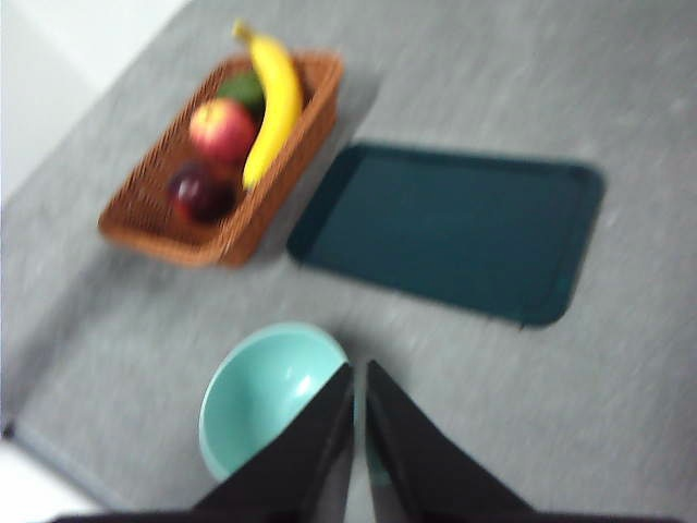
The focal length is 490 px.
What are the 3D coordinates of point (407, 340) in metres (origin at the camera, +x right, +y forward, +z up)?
(0.041, 0.402, -0.066)

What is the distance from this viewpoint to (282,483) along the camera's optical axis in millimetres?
73

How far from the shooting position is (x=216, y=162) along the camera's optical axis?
22.92 inches

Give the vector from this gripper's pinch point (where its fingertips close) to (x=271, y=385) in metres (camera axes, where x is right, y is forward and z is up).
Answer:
(-0.072, 0.285, -0.074)

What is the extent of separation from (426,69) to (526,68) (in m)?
0.11

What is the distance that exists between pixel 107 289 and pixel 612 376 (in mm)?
516

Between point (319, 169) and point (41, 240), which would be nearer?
point (319, 169)

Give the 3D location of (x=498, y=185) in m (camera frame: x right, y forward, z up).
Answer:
(0.128, 0.447, 0.068)

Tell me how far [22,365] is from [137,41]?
0.59 metres

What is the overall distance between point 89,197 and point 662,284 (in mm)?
679

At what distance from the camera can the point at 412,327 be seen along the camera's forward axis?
0.41 m

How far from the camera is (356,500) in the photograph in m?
0.35

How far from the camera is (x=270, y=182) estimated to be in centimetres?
47.1

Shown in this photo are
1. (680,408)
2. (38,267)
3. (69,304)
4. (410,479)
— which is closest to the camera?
(410,479)

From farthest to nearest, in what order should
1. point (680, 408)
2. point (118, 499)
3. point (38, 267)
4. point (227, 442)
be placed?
point (38, 267), point (118, 499), point (227, 442), point (680, 408)

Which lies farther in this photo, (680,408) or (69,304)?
(69,304)

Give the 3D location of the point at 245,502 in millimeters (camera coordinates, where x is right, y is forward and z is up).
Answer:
(-15, 68, -34)

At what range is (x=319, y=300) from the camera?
454 mm

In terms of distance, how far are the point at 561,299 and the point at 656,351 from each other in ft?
0.23

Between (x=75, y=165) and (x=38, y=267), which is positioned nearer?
(x=38, y=267)

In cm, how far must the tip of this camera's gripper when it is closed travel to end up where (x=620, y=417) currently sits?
27.1

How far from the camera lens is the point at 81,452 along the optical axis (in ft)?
1.50

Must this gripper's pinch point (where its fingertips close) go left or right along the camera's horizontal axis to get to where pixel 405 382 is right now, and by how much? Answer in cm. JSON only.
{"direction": "right", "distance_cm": 3.7}

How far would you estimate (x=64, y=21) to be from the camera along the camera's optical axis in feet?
2.47

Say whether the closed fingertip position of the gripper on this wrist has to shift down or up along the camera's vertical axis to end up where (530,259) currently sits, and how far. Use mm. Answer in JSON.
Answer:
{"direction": "up", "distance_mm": 30}

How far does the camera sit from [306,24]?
72.6 centimetres

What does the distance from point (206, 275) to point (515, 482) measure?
13.97 inches
